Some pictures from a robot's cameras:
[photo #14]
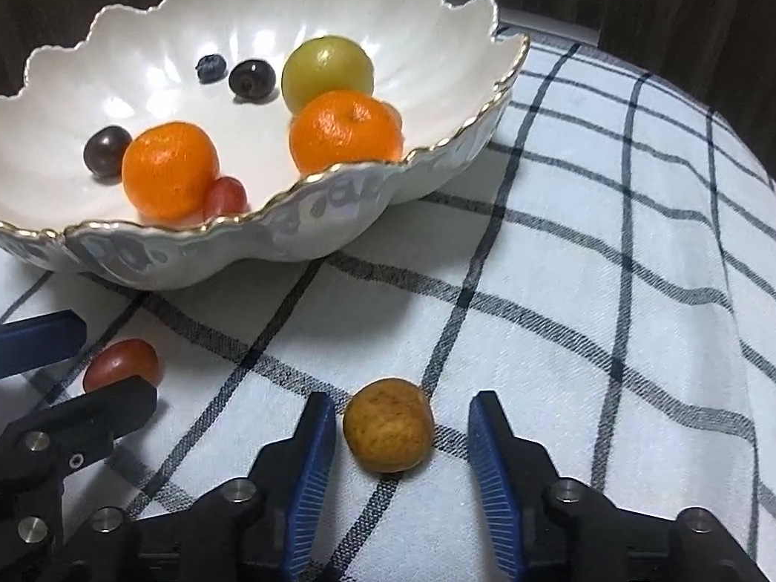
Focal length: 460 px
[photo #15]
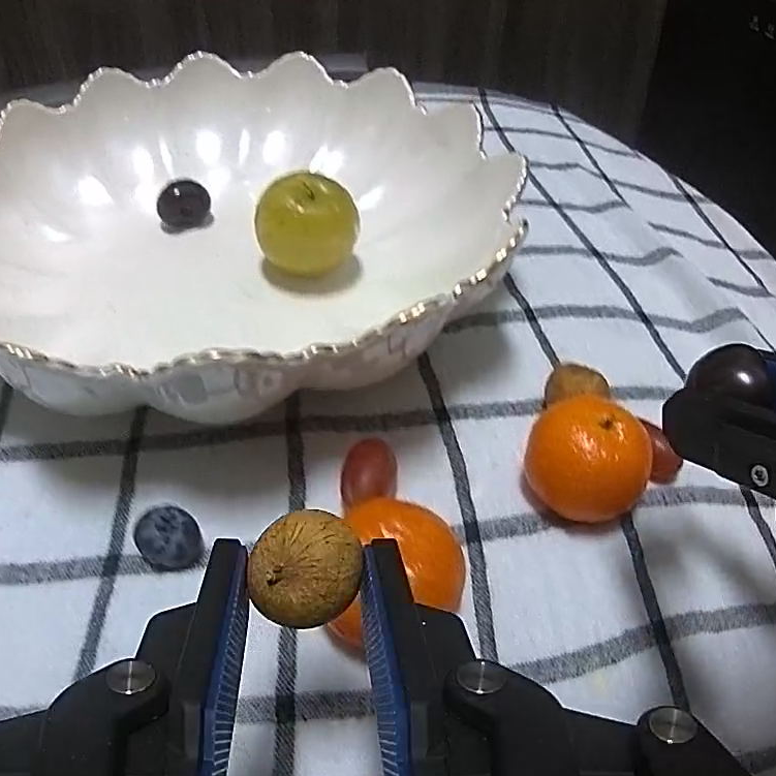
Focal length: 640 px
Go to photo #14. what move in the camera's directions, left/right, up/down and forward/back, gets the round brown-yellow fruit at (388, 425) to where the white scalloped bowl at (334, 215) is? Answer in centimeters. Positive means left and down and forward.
1.5, -5.5, 0.8
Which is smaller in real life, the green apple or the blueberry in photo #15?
blueberry
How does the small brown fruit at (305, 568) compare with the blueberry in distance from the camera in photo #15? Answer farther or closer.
closer
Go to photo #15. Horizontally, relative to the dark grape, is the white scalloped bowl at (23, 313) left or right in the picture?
left
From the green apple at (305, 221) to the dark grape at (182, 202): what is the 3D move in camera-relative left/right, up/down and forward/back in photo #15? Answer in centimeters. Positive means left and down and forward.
6.4, -2.6, 5.0
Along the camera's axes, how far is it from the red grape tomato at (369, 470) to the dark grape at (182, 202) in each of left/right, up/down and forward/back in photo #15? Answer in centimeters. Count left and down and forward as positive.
8.6, -12.8, 10.5
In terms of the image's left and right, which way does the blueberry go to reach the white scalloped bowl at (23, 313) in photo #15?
left
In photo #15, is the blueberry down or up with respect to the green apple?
down
